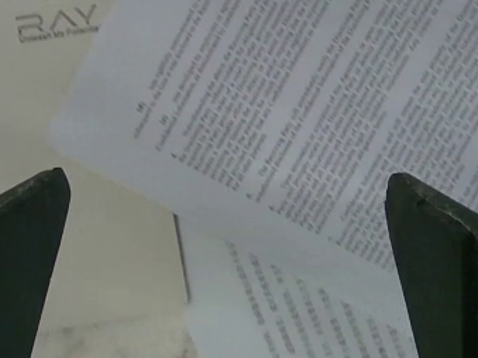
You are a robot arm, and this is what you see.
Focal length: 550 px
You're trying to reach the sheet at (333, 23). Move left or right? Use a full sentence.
The sheet at (333, 23) lies to the gripper's right.
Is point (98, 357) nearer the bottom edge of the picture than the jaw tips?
Yes.
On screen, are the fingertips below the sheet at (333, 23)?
Yes.
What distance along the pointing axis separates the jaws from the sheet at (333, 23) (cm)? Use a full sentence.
Counting only the direction the gripper points, the sheet at (333, 23) is ahead of the jaw tips by 13.0 cm.
